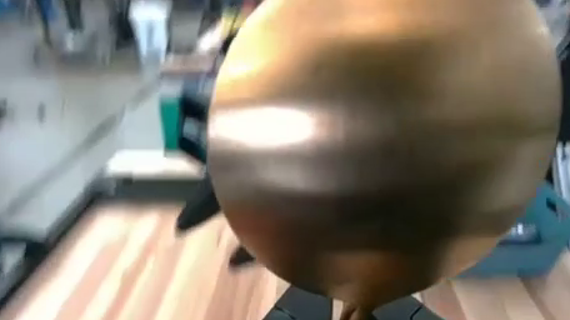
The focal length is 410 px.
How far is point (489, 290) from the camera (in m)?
0.49
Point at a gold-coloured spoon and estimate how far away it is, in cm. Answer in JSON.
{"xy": [383, 140], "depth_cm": 6.1}
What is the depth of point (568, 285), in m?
0.50
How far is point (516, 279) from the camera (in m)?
0.51
